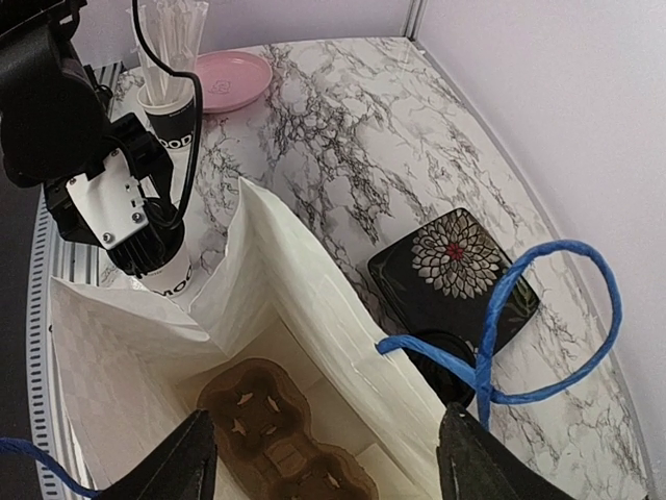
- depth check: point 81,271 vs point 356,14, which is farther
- Point 356,14.
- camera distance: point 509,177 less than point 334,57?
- Yes.
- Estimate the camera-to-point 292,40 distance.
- 0.779 meters.
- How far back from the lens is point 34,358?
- 0.357 meters.
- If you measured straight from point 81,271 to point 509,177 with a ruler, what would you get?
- 0.714 meters.
